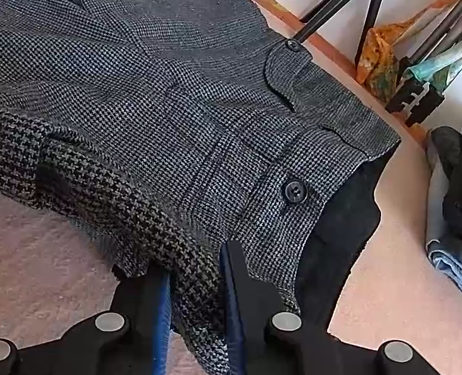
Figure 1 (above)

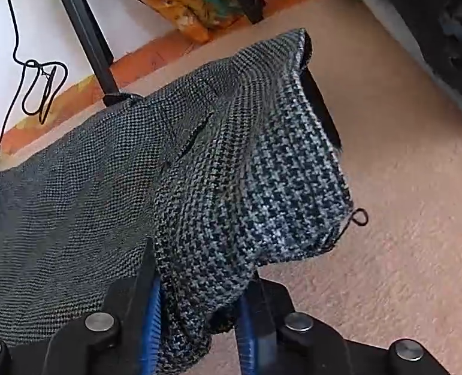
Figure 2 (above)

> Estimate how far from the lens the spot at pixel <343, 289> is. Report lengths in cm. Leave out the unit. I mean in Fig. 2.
16.7
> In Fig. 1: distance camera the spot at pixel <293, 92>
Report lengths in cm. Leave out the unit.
35.6
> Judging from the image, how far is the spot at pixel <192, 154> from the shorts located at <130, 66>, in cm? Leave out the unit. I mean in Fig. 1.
8.0
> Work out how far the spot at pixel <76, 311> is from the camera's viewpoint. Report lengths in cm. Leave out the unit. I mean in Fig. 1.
15.6
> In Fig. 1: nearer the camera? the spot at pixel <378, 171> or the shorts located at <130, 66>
shorts located at <130, 66>
